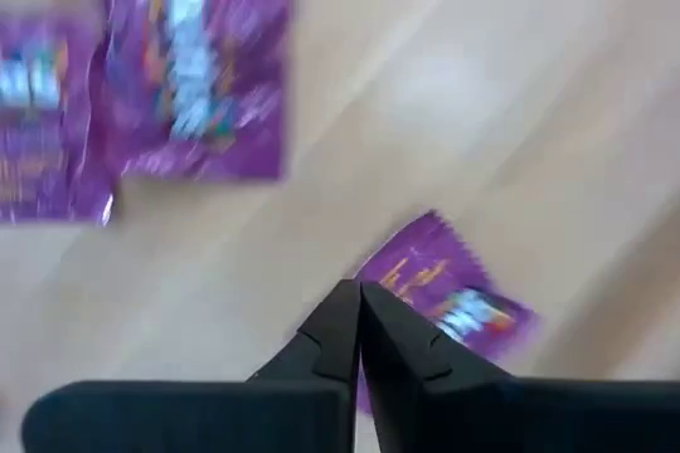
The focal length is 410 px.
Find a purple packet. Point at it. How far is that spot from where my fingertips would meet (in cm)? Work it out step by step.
Where the fingertips would meet: pixel (362, 301), depth ≈ 11.0 cm
Purple packet: pixel (194, 83), depth ≈ 14.0 cm
Ahead = object depth − fingertip depth = 14.0 − 11.0 = 3.0 cm
Right of the fingertips ≈ -5.5 cm
Down from the fingertips ≈ -6.9 cm
Distance = √(ahead² + right² + down²) = √(3.0² + (-5.5)² + (-6.9)²) = 9.3 cm
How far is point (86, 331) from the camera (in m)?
0.162
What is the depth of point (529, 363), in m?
0.187
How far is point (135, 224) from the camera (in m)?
0.157
